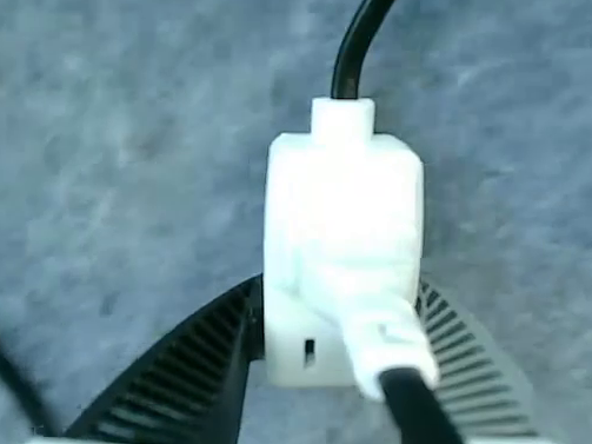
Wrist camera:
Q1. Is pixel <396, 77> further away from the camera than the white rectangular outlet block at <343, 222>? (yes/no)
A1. Yes.

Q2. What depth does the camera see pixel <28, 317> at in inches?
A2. 6.2in.

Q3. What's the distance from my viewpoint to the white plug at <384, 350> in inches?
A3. 3.2in.

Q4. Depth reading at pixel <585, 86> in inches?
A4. 4.6in.

